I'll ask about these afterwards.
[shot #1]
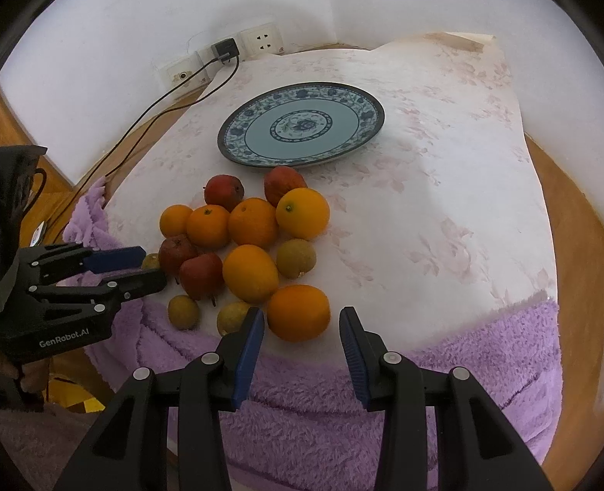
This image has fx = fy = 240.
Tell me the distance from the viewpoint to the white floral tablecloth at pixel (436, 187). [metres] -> 0.169 m.
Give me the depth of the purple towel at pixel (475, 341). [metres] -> 0.103 m.
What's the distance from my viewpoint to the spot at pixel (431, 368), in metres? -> 0.103 m.
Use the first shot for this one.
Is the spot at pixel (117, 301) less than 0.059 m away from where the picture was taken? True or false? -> False.
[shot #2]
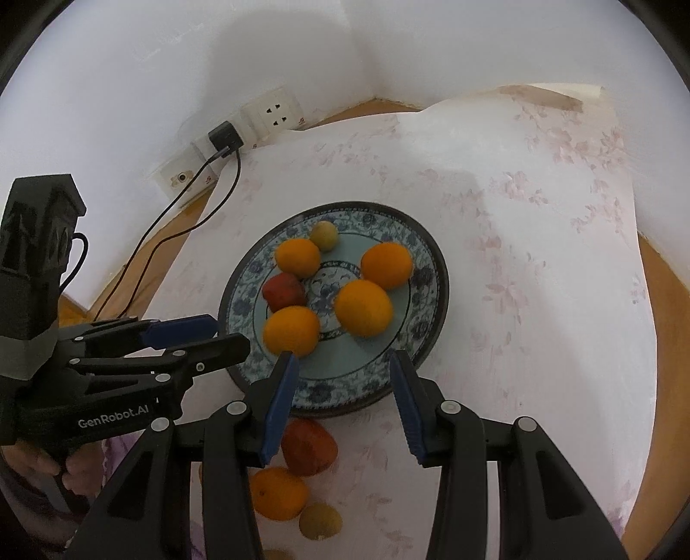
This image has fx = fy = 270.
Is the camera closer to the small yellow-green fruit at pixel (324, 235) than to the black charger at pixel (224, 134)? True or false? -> True.
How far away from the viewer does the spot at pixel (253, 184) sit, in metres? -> 0.324 m.
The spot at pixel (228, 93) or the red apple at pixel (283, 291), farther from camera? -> The spot at pixel (228, 93).
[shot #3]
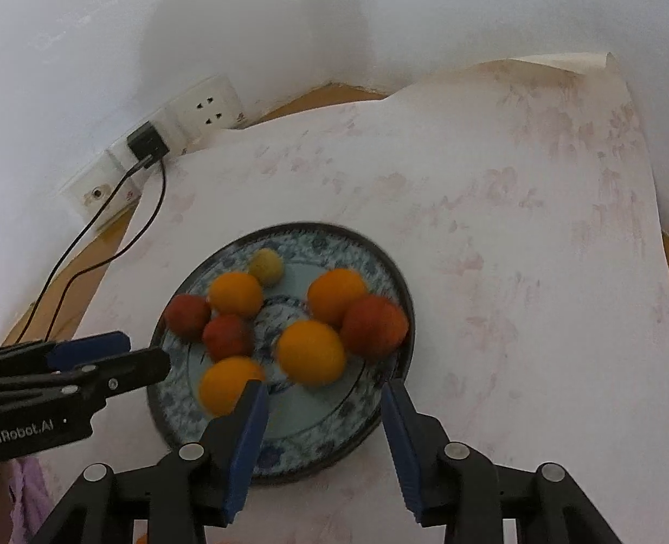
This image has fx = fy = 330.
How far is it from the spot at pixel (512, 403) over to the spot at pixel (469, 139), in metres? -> 0.235 m.
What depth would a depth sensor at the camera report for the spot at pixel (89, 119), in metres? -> 0.305 m.
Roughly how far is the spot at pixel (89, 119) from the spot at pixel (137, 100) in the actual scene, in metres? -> 0.068 m.
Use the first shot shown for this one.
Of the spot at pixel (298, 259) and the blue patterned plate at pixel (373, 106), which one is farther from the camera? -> The blue patterned plate at pixel (373, 106).
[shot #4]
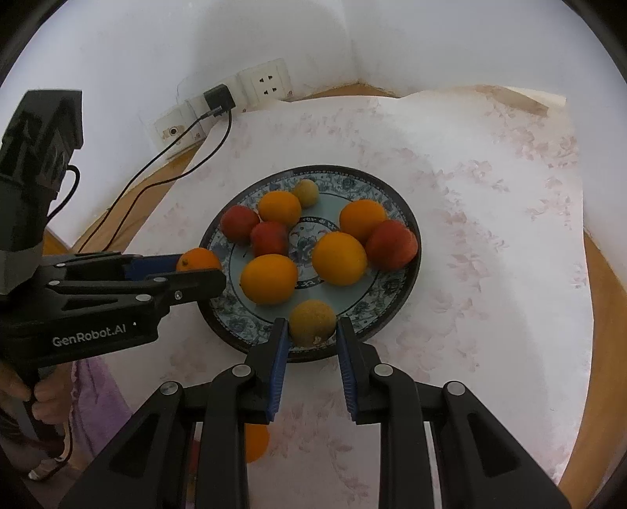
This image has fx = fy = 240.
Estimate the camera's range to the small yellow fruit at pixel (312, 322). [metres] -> 0.108 m.
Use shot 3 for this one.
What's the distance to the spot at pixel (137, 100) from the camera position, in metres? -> 0.333 m.
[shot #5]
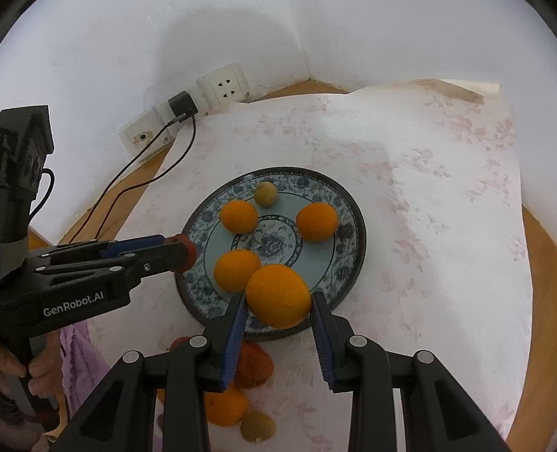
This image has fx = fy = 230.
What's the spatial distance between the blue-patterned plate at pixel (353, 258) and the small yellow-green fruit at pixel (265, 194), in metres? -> 0.103 m.
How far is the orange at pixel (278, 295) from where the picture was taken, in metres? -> 0.105 m.
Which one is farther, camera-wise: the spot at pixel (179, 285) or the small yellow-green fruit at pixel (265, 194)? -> The small yellow-green fruit at pixel (265, 194).
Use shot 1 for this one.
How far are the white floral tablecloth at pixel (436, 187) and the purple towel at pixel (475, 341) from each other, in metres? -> 0.124 m.
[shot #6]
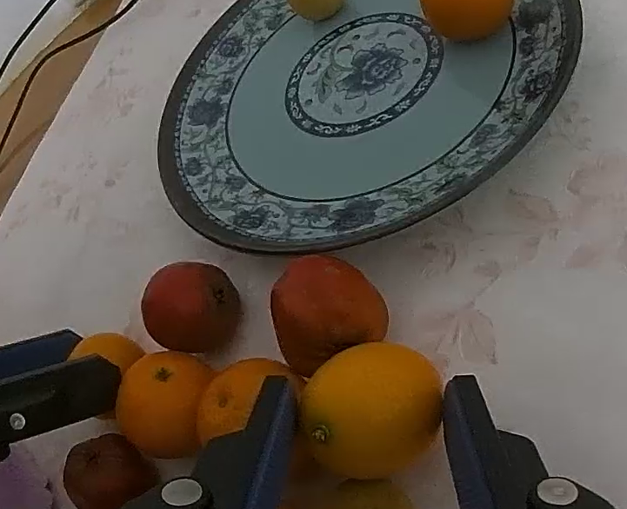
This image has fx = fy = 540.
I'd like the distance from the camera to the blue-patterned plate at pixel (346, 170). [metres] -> 0.183 m.
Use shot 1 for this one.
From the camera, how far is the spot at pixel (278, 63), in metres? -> 0.340 m.
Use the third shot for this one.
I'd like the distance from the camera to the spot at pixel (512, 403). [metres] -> 0.143 m.
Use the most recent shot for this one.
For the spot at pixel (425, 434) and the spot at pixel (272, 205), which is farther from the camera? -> The spot at pixel (272, 205).
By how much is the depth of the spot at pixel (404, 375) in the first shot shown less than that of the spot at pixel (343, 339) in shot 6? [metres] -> 0.072 m.
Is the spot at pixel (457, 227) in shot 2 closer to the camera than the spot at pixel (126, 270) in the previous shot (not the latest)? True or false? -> False.
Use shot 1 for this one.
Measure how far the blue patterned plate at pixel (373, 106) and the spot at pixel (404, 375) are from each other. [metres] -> 0.249 m.
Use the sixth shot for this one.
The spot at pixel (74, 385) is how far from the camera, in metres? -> 0.150 m.
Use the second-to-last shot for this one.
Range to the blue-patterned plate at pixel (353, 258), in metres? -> 0.169 m.
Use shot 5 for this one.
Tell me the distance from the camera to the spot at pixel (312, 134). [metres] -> 0.302 m.
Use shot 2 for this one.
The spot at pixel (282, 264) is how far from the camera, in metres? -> 0.197 m.
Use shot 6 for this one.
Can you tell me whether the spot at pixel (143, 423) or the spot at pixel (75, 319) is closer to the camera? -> The spot at pixel (143, 423).
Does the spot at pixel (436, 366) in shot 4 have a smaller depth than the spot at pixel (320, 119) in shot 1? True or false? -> True.
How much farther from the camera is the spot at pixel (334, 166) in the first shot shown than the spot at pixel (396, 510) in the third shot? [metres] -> 0.071 m.
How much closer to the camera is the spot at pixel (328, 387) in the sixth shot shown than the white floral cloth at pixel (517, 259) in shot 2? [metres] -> 0.057 m.
